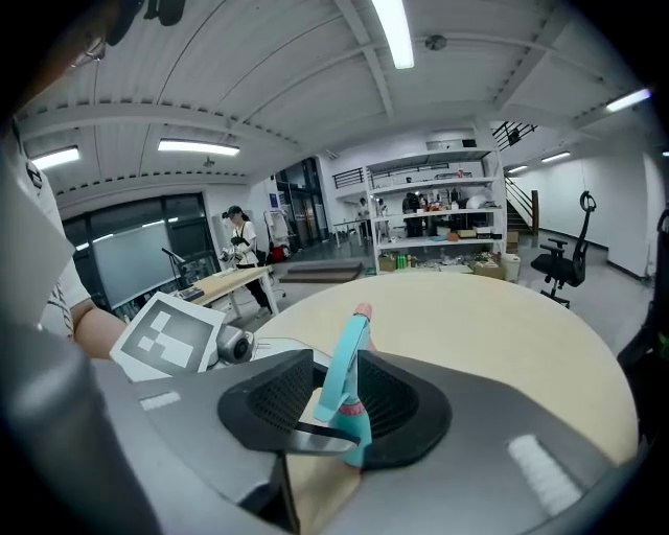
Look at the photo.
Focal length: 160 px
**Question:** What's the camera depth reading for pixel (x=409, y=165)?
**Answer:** 2.17 metres

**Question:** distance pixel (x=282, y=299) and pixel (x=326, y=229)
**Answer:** 4.39 metres

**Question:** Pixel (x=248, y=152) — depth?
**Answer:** 2.44 metres

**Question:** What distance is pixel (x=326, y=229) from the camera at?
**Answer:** 6.37 metres

